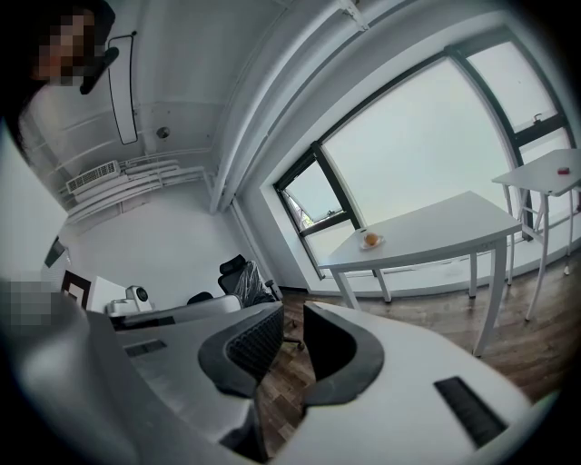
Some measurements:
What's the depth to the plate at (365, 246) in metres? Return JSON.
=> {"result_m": 0.68}
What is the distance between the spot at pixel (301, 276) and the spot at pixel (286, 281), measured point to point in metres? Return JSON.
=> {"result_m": 0.54}
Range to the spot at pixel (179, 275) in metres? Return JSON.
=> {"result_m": 1.81}
